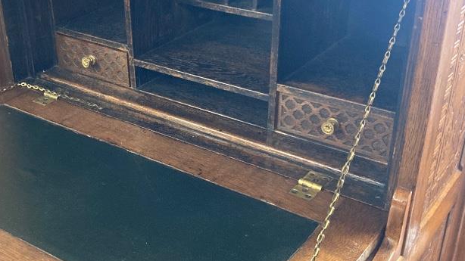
Q1. Depth of the green leather writing surface at (111,212) from the viewer? I need it in m. Tell me briefly.
A1. Close to 1.65 m.

Q2. How far is the cabinet interior shelf at (218,57) from the green leather writing surface at (111,212)? I need it in m. Tell me briefly.
A2. About 0.44 m apart.

Q3. I'd like to know the distance between the surface at (48,172) and the surface at (23,260). I need it in m. Tell me briefly.
A3. It comes to 0.25 m.

Q4. Find the depth of the surface at (48,172). I need it in m. Tell me briefly.
A4. Roughly 1.76 m from the viewpoint.

Q5. Which one is closer up, the surface at (23,260) or the surface at (44,51)? Tell me briefly.
A5. The surface at (23,260) is closer.

